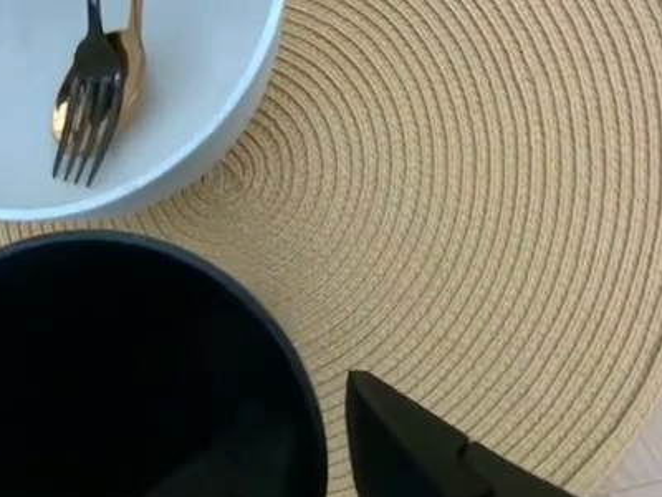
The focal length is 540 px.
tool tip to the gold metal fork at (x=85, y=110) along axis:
12.9 centimeters
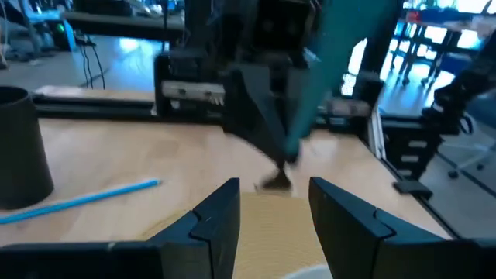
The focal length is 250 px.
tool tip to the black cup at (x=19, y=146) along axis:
15.4 centimeters
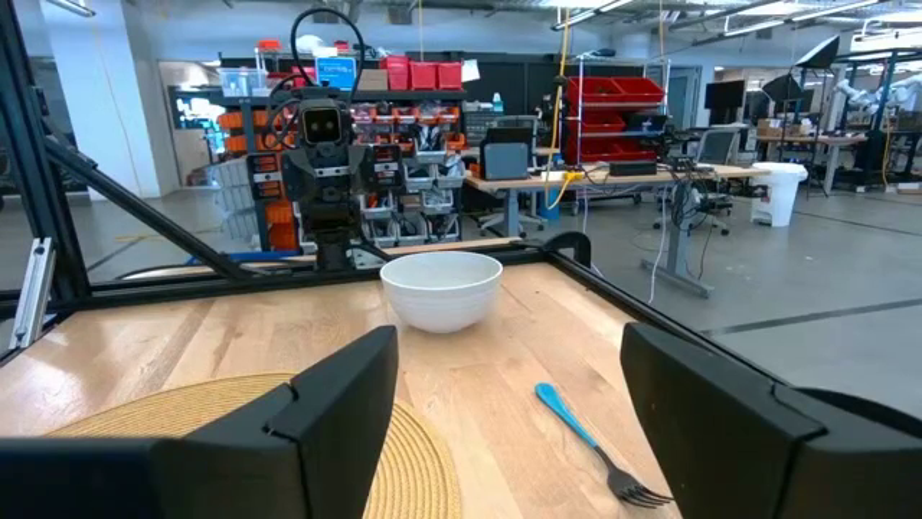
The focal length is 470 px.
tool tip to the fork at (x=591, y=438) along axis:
19.9 centimeters
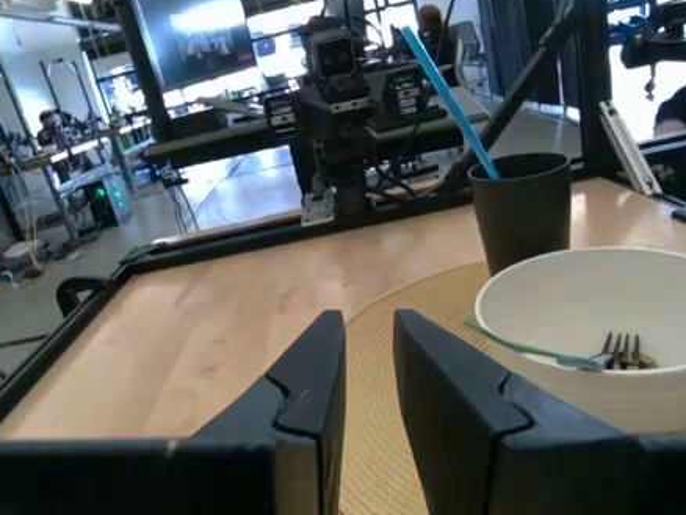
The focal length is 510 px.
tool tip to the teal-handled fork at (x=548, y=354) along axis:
14.6 centimeters
